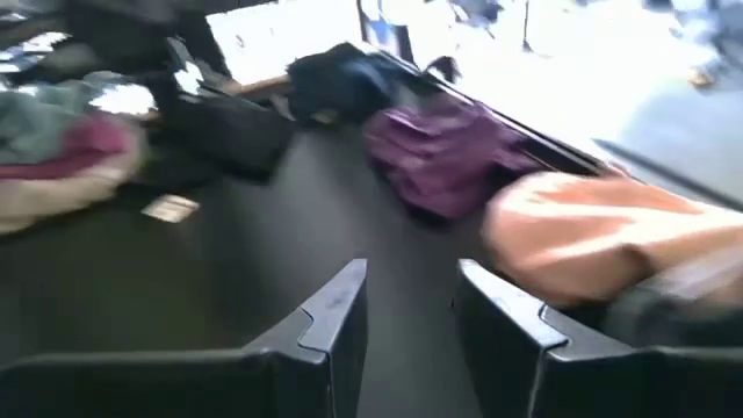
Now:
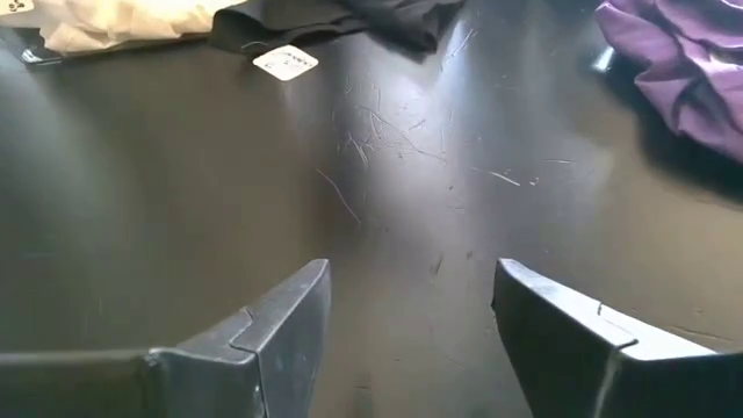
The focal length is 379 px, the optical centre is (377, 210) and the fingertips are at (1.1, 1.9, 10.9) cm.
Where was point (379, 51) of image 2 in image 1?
[239, 186]
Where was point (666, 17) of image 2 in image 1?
[390, 137]
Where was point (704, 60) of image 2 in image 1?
[404, 159]
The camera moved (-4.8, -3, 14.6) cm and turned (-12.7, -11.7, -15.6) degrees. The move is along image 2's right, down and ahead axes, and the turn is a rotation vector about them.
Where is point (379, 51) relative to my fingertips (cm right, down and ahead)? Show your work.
Same point in image 1: (239, 186)
Lens distortion: small
Without the rotation = (239, 186) rotated by (12.7, 11.7, 15.6) degrees = (339, 77)
Disparity in x = 339 - 379 = -40 px
Pixels from centre = 339 - 377 = -38 px
Depth = (focal length * move right - pixels from centre * move ahead) / disparity = (379 * (-4.8) - (-38) * 14.6) / (-40) = (-1819.2 - (-554.8)) / (-40) = -1264.4 / (-40) = 31.6 cm
Right of the camera = (x - centre x) * depth / focal length = (379 - 377) * 31.6 / 379 = 0.2 cm
Down from the camera = (y - centre y) * depth / focal length = (51 - 210) * 31.6 / 379 = -13.3 cm
Offset = (right, down, depth) - fingertips = (0.2, -13.3, 31.6) - (1.1, 1.9, 10.9) = (-0.9, -15.2, 20.7) cm
Between the fingers? no
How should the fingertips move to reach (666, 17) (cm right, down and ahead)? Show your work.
Same point in image 1: (390, 137)
Lens distortion: small
Without the rotation = (390, 137) rotated by (12.7, 11.7, 15.6) degrees = (506, 59)
Disparity in x = 506 - 666 = -160 px
Pixels from centre = 506 - 377 = 129 px
Depth = (focal length * move right - pixels from centre * move ahead) / disparity = (379 * (-4.8) - 129 * 14.6) / (-160) = (-1819.2 - 1883.4) / (-160) = -3702.6 / (-160) = 23.1 cm
Right of the camera ≈ 17.9 cm
Down from the camera ≈ -11.9 cm
Offset = (right, down, depth) - fingertips = (17.9, -11.9, 23.1) - (1.1, 1.9, 10.9) = (16.8, -13.8, 12.2) cm
Between the fingers? no
